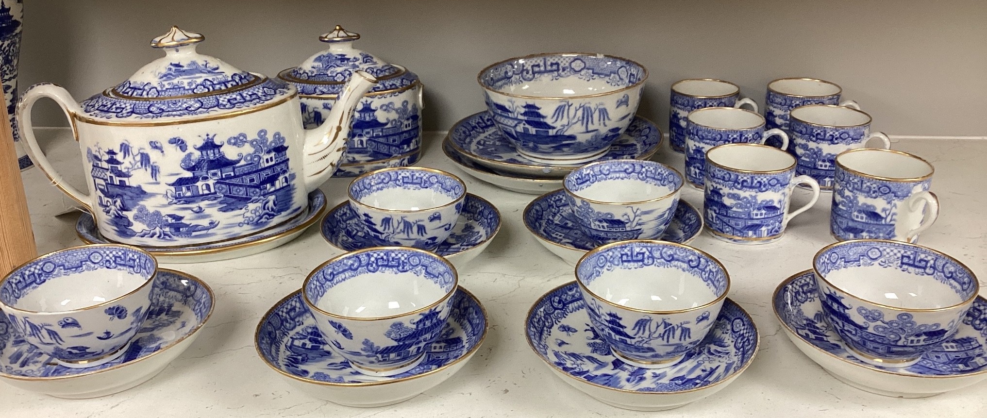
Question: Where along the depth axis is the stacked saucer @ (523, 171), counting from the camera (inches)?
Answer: About 39.6 inches

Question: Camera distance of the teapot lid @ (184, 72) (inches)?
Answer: About 34.1 inches

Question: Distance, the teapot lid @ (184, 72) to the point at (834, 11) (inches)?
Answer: About 24.7 inches

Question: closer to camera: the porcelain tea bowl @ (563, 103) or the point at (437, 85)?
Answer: The porcelain tea bowl @ (563, 103)

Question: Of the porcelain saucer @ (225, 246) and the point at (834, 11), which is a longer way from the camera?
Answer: The point at (834, 11)

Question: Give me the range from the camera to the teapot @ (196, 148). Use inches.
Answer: About 33.4 inches

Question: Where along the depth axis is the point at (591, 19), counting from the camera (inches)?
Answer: About 44.7 inches

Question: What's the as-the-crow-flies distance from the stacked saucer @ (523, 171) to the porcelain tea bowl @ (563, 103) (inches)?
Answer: About 2.9 inches

